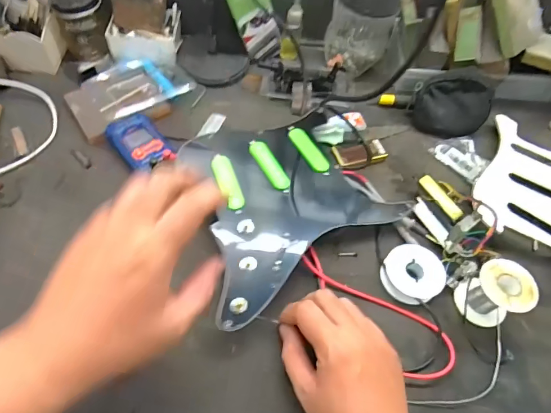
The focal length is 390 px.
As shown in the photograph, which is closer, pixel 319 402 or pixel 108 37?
pixel 319 402

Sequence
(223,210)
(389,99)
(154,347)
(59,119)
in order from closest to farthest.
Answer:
(154,347) → (223,210) → (59,119) → (389,99)

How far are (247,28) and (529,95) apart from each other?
454mm

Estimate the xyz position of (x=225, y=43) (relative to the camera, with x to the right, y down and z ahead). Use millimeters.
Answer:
(-77, -252, 602)

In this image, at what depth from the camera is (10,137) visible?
0.503 m

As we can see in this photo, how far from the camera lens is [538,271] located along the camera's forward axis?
1.586ft

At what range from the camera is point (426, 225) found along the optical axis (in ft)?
1.562

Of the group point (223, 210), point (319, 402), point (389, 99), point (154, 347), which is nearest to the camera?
point (154, 347)

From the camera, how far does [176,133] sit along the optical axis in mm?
572

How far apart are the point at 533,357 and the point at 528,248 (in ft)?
0.432

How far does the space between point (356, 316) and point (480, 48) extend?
0.415 meters

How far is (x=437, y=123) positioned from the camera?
0.579 meters

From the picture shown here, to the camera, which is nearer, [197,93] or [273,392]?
[273,392]

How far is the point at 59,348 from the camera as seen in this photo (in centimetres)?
22.8

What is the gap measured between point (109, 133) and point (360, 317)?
380 mm

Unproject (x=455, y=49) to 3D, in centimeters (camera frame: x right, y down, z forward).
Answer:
(24.7, -21.7, 56.8)

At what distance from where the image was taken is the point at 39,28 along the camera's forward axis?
0.528 m

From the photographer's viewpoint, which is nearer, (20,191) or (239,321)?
(239,321)

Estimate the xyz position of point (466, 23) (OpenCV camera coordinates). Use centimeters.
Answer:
(25.4, -24.6, 55.1)

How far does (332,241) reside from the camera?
47.2cm

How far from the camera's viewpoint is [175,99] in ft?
1.837

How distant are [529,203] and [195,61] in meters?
0.496

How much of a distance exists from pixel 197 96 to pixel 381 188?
0.295 metres
